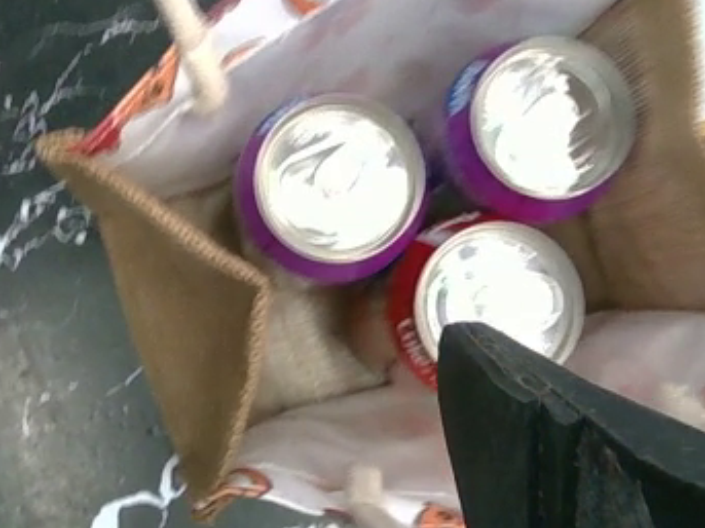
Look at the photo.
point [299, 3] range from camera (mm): 251
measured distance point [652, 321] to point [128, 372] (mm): 216
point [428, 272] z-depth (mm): 265
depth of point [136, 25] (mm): 368
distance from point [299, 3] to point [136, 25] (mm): 148
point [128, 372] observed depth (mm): 355
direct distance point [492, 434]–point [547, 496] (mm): 21
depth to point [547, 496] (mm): 104
